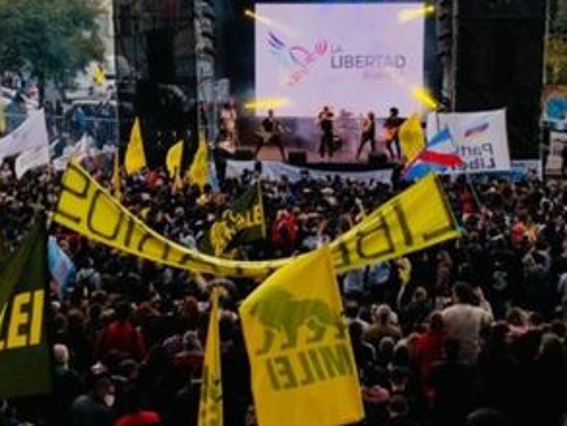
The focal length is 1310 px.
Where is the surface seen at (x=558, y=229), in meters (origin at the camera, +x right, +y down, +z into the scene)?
(3.20, 0.19, 15.32)

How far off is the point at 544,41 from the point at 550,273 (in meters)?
14.3

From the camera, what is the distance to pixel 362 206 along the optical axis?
17.6 m

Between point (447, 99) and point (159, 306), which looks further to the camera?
point (447, 99)

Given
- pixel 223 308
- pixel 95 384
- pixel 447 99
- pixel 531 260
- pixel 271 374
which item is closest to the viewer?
pixel 271 374

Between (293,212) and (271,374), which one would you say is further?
(293,212)

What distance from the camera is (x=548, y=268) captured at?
1349 cm

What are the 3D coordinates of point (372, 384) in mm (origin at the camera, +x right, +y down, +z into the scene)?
(611, 1176, 9011)

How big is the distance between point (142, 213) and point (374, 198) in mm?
3944

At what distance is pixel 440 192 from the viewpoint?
7.65 m

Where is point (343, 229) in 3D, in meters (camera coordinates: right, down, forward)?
(0.70, 0.19, 15.40)

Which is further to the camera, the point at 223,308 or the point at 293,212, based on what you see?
the point at 293,212

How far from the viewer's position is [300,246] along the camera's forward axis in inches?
602

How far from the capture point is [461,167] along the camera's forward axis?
1899cm

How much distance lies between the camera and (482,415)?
221 inches

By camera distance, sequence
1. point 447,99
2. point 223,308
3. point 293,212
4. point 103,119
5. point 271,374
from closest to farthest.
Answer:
point 271,374 → point 223,308 → point 293,212 → point 447,99 → point 103,119

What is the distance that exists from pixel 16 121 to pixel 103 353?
27.9 metres

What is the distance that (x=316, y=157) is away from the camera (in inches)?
1153

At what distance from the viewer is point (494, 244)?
13925mm

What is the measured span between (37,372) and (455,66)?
871 inches

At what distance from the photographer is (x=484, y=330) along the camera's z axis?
9452 millimetres

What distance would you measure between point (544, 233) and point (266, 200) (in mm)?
4645

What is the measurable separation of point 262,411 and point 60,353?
2.73 m
